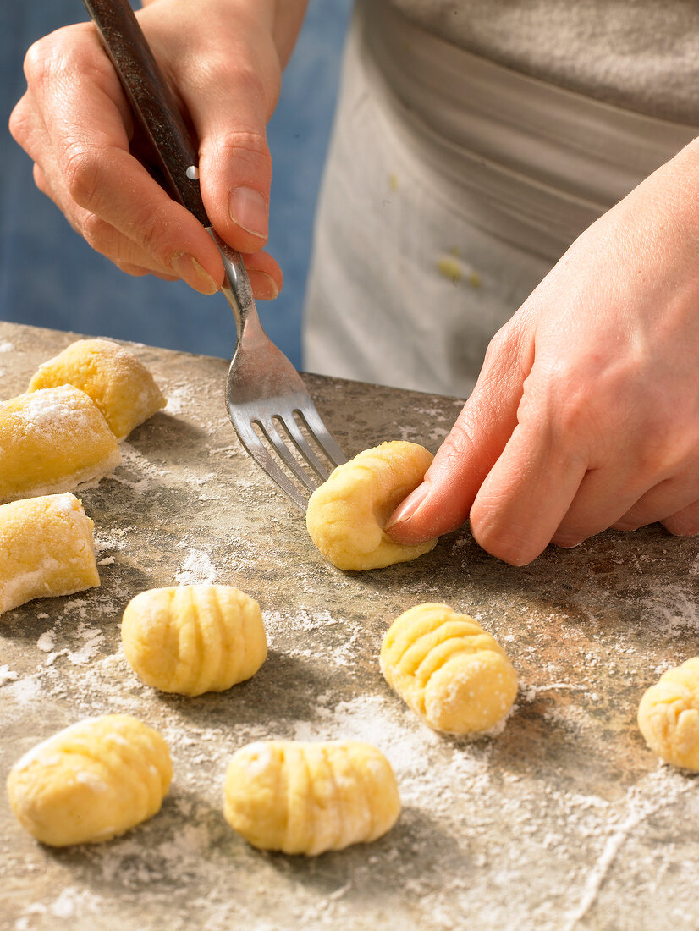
### How far away from the viewer does the yellow dough at (309, 794) sit? (in centimeters) No need to be exact. Spell it out.
Twenty-six centimetres

### What distance is pixel (669, 657) from the camera at? (in centimeters) No need to be exact. Spell it out.
Thirty-one centimetres

### At what distance from the camera does pixel (230, 658) appear? (in centimeters) No need to be exact. Spell it out.
Twenty-nine centimetres

### The yellow dough at (309, 794) from pixel (230, 658), distance? (in centimeters) No need to be exact. Spell it out.
Four centimetres

### Could you check if pixel (9, 614) is closer to the camera than 20 centimetres?
No

### How far away from the viewer does pixel (444, 648) sit? (in centimeters) No need to be exact. Spell it out.
Twenty-nine centimetres

### Can you measure pixel (444, 648) to pixel (9, 614)? (in centimeters) No need to be exact. Spell it out.
Ten centimetres

